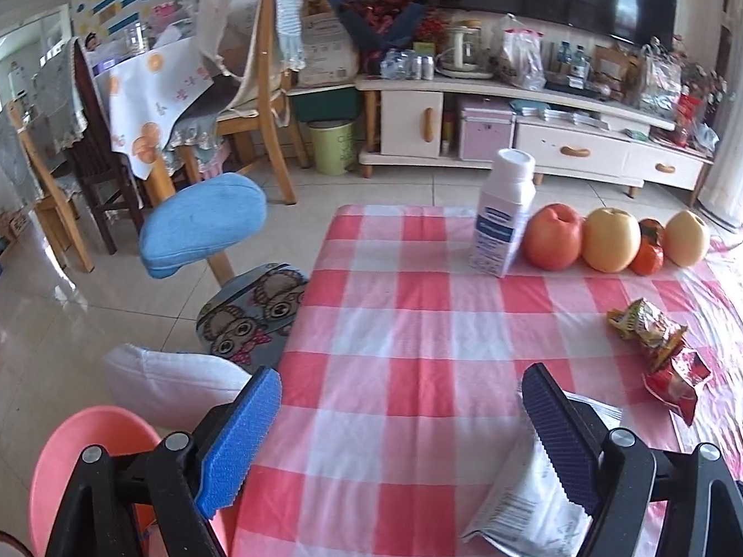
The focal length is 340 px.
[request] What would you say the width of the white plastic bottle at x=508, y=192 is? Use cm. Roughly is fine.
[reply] The breadth of the white plastic bottle at x=508, y=192 is about 5 cm.
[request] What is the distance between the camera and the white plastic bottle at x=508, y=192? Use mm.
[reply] The white plastic bottle at x=508, y=192 is at a depth of 306 mm.
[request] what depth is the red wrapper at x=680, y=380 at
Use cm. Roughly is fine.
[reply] Seen from the camera, the red wrapper at x=680, y=380 lies at a depth of 23 cm.
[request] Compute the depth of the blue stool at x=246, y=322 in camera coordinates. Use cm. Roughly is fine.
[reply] The blue stool at x=246, y=322 appears at a camera distance of 56 cm.
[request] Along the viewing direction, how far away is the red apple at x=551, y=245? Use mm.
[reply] The estimated depth of the red apple at x=551, y=245 from the camera is 350 mm.
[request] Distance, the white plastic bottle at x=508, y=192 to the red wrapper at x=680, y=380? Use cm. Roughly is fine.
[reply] The vector from the white plastic bottle at x=508, y=192 to the red wrapper at x=680, y=380 has a length of 25 cm.
